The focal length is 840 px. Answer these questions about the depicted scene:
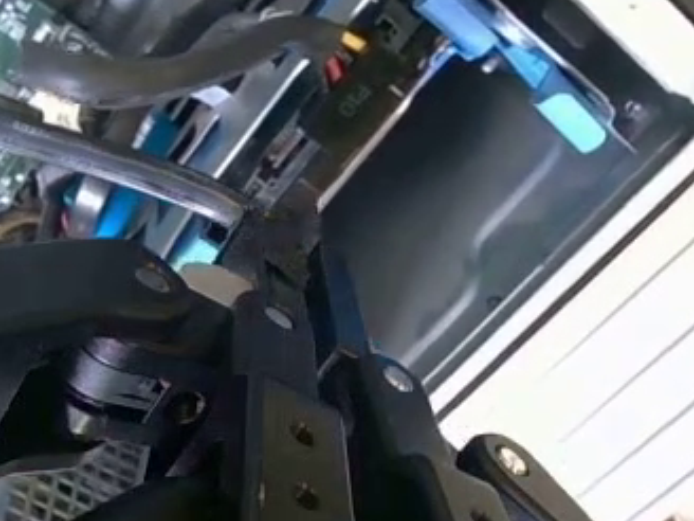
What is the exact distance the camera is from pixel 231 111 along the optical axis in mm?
207

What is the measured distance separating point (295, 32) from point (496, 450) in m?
0.084

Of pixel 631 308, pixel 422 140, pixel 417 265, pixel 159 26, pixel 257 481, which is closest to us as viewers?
pixel 257 481

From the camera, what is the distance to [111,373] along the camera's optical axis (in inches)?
3.95

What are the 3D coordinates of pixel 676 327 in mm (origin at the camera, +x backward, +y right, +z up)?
(-415, 156, -32)

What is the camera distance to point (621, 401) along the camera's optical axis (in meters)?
0.434

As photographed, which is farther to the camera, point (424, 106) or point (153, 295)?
point (424, 106)

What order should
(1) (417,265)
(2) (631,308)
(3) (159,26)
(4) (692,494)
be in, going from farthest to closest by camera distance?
(4) (692,494) > (2) (631,308) > (3) (159,26) > (1) (417,265)

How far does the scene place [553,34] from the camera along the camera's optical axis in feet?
0.559

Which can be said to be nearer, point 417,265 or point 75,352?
point 75,352

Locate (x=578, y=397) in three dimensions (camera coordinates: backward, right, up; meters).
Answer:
(-0.428, 0.115, -0.069)

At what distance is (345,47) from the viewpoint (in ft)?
0.539

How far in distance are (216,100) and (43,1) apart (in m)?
0.101

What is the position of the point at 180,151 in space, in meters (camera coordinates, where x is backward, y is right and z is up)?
(-0.233, -0.047, 0.030)

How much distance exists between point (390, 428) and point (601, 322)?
319mm

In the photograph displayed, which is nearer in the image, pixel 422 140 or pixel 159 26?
pixel 422 140

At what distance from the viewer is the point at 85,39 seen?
287mm

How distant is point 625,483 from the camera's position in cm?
46.6

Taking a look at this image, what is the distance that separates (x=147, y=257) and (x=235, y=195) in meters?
0.044

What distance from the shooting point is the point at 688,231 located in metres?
0.388

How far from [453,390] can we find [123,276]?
0.363 ft

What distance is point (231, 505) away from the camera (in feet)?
0.258
